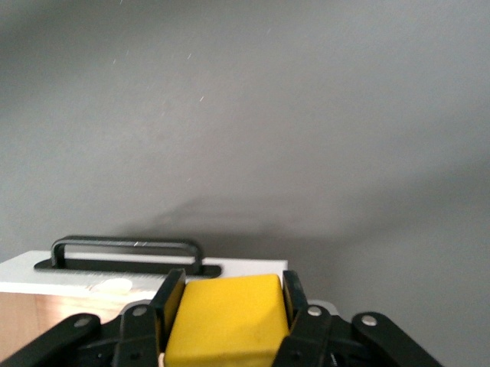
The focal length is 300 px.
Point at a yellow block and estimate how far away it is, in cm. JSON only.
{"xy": [230, 324], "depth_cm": 11.4}
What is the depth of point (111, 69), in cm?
40.4
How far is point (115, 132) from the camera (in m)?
0.423
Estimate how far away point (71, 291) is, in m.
0.273
